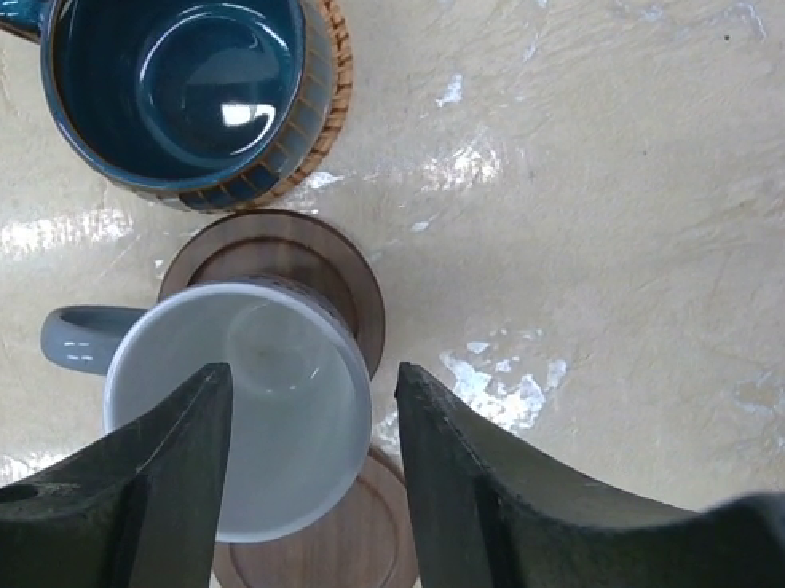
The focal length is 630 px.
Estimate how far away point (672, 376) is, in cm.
24.7
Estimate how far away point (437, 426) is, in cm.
10.2
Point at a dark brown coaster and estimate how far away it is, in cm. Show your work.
Location: (283, 244)
Endpoints: (190, 241), (384, 311)
Size in pixels = sqrt((384 - 190)^2 + (311 - 241)^2) = 206 px
True size: about 8.0 cm
Depth = focal length * true size / size in pixels = 630 * 8.0 / 206 = 24.5 cm
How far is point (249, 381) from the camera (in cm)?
24.4
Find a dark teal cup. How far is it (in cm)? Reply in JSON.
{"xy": [187, 66], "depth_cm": 22.8}
